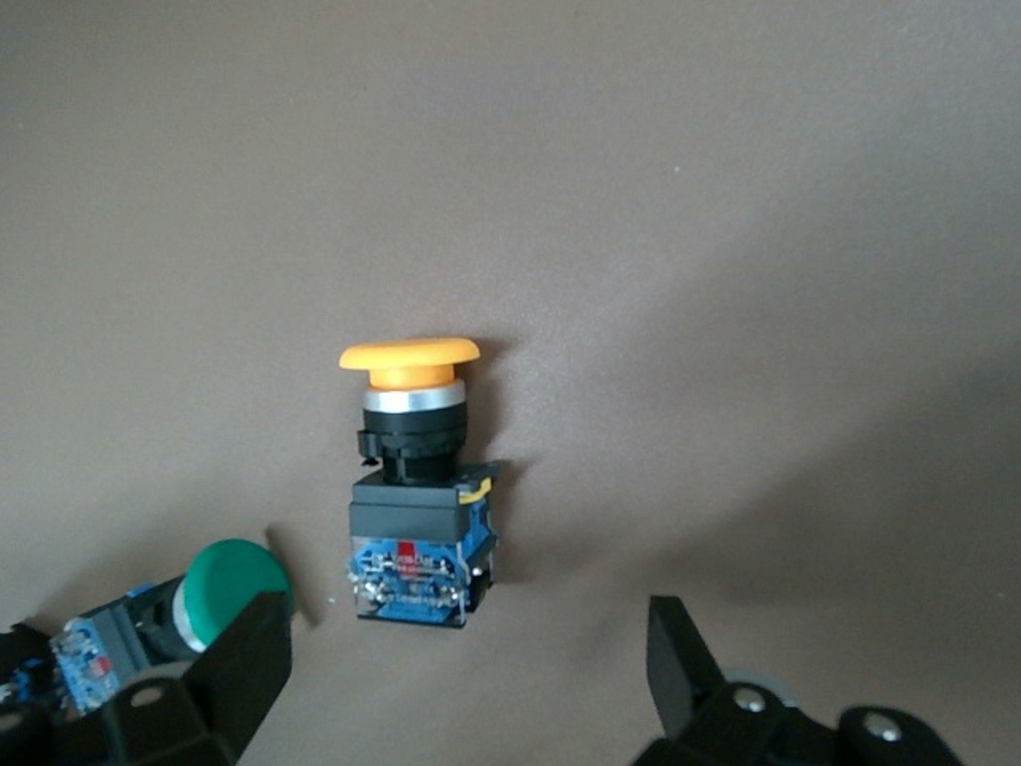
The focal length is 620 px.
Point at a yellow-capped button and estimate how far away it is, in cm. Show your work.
Location: (402, 366)
Edge pixels: (408, 341), (412, 390)
Span in pixels = sqrt((412 - 408)^2 + (390 - 341)^2) = 49 px
Real span ≈ 1.3 cm
Depth = focal length * real span / span in pixels = 620 * 1.3 / 49 = 16.4 cm
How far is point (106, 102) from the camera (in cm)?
22.2
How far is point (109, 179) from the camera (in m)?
0.223
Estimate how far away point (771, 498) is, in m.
0.167
